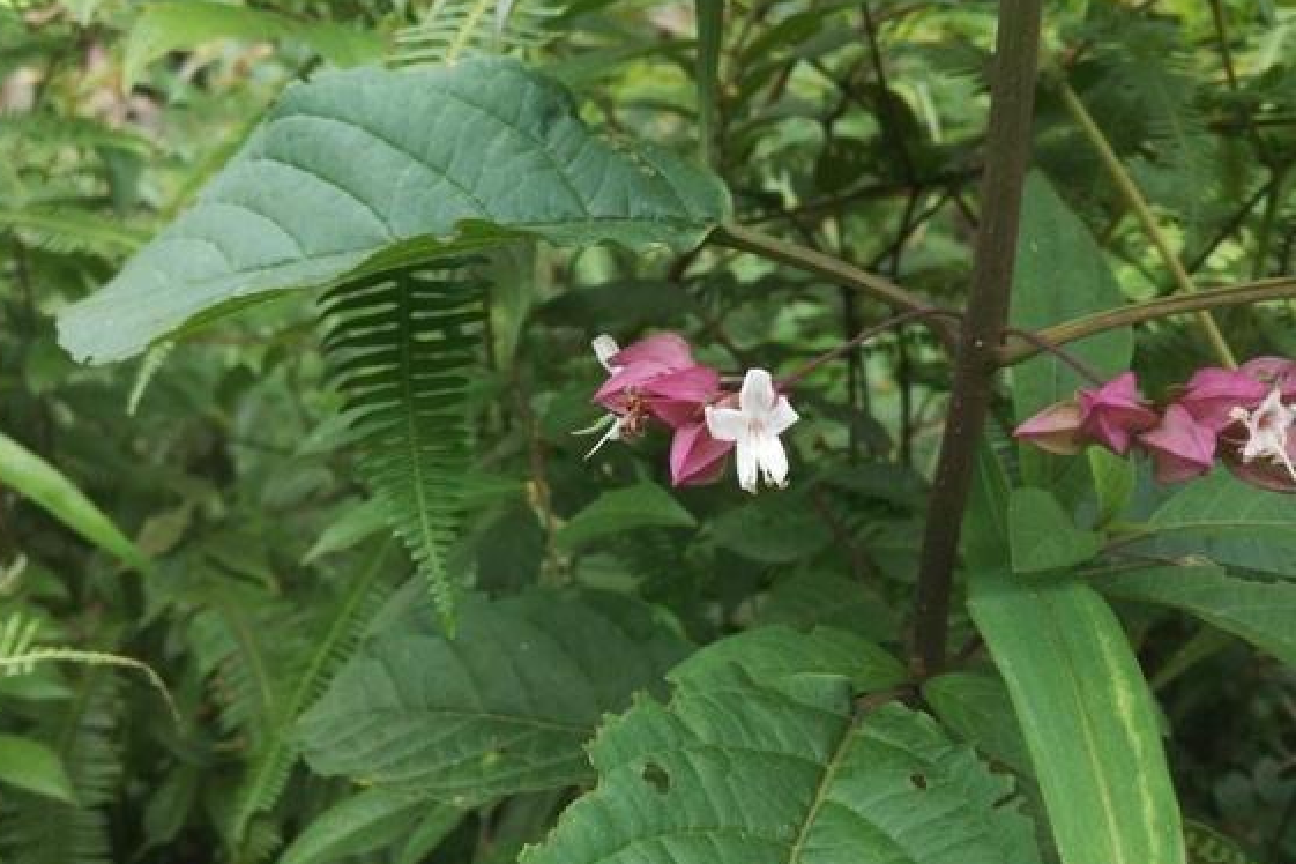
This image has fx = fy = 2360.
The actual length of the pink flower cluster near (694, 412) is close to five centimetres.
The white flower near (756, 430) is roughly two centimetres across.
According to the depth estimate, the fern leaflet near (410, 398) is sixty centimetres from the camera.
